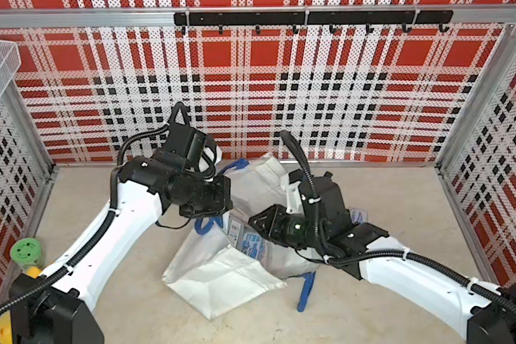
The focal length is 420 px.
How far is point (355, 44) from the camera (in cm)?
99.4
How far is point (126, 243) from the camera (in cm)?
54.7
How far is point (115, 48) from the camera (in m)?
0.995
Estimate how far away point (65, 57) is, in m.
1.005
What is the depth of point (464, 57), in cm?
101.1
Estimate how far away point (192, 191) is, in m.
0.693
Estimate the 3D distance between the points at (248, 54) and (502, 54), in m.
0.585
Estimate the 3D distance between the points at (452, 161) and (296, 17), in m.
0.661
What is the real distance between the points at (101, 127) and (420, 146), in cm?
92.6
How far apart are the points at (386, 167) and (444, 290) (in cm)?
81.8
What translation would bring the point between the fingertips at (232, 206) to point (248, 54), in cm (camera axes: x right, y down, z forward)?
4.0, -36.7, 17.4
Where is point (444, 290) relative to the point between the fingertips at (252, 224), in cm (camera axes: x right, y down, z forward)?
21.5, 6.5, -34.8
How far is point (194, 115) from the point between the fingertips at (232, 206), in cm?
42.2
